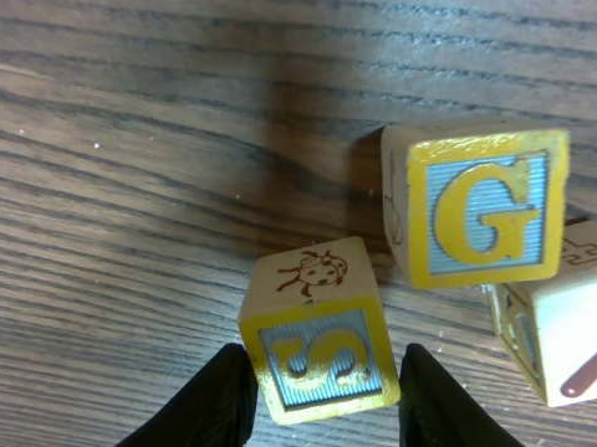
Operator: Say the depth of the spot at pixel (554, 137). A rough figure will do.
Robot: 7cm
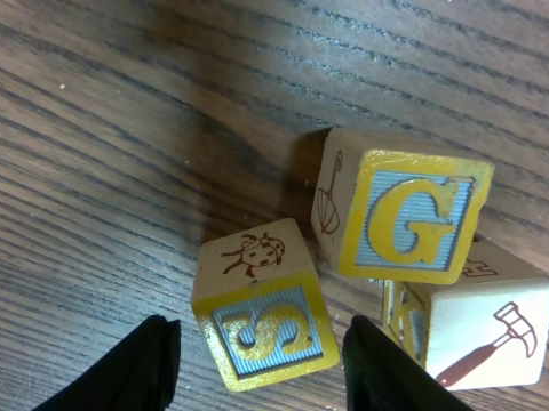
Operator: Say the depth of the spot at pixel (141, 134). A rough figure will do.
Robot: 10cm
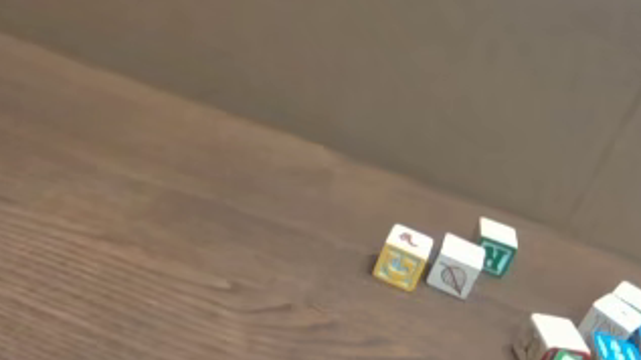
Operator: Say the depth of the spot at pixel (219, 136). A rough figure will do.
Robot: 58cm
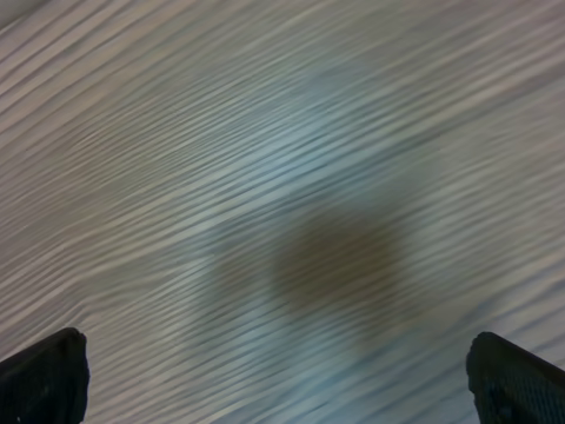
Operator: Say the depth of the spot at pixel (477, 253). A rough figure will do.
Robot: 19cm
